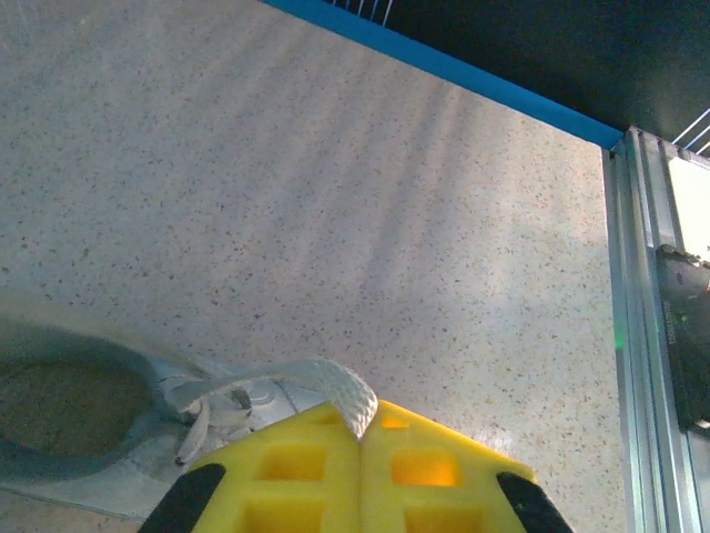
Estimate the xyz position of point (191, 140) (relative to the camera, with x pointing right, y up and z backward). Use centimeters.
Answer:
(-14.5, 11.1, -38.2)

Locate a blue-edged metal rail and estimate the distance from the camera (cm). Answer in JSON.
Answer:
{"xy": [652, 333], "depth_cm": 39.3}

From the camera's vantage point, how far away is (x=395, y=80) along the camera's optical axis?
0.51 metres

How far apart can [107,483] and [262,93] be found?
0.38 m

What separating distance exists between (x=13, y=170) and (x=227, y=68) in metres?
0.22

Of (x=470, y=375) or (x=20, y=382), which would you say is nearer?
(x=20, y=382)

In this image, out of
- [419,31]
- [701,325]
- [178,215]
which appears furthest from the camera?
[419,31]

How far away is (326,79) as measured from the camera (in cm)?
47.9

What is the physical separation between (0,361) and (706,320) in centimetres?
53.4

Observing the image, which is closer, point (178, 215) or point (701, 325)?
point (178, 215)

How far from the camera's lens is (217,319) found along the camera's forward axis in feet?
0.98

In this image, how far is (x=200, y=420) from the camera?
0.577ft

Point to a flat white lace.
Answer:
(346, 391)

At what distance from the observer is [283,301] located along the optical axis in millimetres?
320

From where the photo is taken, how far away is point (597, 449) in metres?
0.32

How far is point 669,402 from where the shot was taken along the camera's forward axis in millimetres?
356

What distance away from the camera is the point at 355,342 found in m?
0.32

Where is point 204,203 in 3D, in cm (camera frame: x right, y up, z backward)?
(-12.2, 5.0, -34.9)

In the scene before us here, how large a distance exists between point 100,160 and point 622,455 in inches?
18.37
